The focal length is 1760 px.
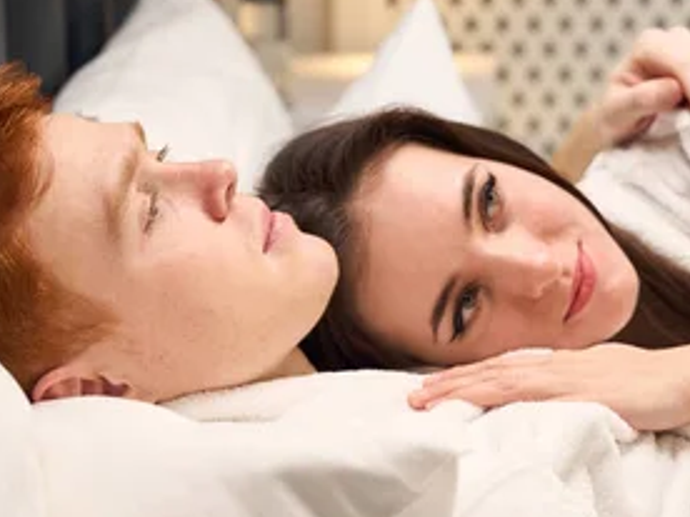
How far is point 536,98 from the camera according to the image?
308 centimetres

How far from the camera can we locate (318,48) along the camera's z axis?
320 cm

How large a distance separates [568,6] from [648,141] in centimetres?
140

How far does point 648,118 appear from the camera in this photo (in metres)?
1.67

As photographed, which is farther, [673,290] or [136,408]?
[673,290]

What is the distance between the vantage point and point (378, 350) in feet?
4.95

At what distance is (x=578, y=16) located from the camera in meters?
3.05

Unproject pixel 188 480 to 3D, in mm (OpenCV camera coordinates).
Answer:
(-83, 118, 932)

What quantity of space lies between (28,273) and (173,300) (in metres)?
0.11

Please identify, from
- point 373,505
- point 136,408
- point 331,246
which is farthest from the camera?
point 331,246

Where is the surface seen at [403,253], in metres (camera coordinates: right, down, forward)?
(0.05, 0.00, 1.45)

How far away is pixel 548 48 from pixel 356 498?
2.26m

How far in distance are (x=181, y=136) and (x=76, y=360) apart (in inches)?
23.8

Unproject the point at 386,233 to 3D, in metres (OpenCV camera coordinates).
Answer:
(0.03, -0.02, 1.46)

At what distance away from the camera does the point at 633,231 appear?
1613mm

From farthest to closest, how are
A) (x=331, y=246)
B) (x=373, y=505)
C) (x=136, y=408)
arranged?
(x=331, y=246) > (x=136, y=408) > (x=373, y=505)

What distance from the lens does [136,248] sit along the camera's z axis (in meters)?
1.21

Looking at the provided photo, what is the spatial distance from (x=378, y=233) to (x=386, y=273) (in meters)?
0.03

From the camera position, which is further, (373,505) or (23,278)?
(23,278)

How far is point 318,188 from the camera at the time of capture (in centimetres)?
153

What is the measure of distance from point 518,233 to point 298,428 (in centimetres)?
46

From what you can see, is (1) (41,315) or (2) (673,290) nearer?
(1) (41,315)

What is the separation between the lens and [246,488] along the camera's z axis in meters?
0.90
